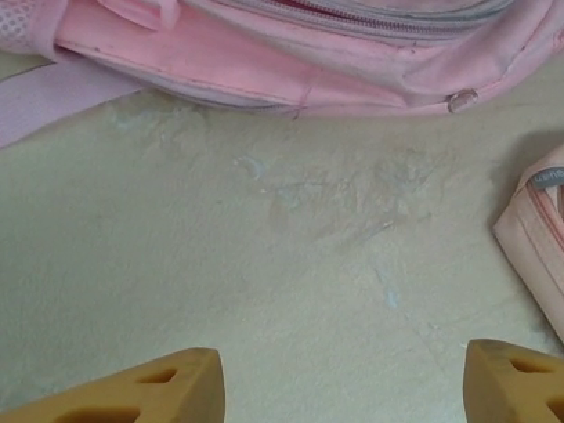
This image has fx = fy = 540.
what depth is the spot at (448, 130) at 0.277 m.
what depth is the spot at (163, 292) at 0.228 m.
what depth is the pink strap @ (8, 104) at 0.233 m.
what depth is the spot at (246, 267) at 0.237 m.
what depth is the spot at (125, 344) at 0.220 m.
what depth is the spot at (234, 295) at 0.233 m.
